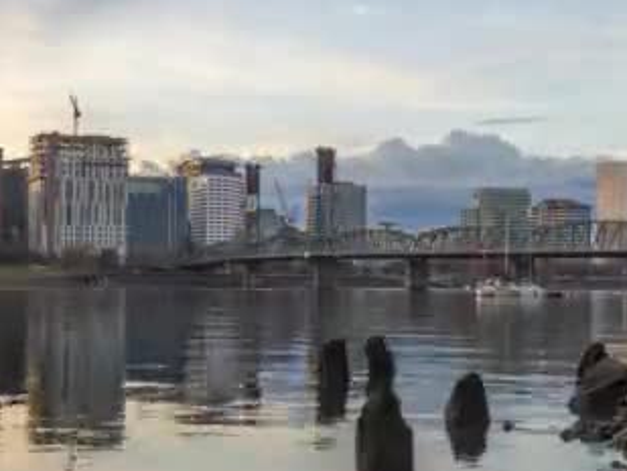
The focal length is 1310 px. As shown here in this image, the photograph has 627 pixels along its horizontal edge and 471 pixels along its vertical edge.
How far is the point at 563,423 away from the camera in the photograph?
133 feet

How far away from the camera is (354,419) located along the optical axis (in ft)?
133

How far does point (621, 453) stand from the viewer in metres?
33.5

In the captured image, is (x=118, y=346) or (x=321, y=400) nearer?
(x=321, y=400)

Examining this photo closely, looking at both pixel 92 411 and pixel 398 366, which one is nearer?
pixel 92 411

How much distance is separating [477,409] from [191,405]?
10262 millimetres

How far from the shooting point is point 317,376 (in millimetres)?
54815

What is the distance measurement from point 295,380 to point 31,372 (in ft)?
37.1

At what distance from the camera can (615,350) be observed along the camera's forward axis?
77593mm

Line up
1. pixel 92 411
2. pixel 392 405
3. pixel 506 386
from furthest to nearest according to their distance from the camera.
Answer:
pixel 506 386 → pixel 92 411 → pixel 392 405

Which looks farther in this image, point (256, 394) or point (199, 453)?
point (256, 394)

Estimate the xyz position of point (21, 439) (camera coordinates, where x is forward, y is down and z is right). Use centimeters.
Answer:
(3395, 534, -763)

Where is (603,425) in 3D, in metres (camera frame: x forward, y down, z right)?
(37.89, 5.37, 8.19)

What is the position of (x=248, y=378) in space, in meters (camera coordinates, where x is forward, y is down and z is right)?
(54.71, 5.96, -2.71)

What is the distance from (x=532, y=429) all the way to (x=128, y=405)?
13.2 metres

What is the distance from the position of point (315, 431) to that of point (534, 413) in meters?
8.96

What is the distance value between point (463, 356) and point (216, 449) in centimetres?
3970

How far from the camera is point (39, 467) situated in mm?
29441

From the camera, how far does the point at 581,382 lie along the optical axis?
46960 millimetres

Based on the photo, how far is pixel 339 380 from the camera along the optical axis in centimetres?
4735

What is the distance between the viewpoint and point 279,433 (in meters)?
37.0

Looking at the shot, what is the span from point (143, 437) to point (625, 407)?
608 inches

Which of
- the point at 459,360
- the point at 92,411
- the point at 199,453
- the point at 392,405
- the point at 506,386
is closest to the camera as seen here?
the point at 392,405
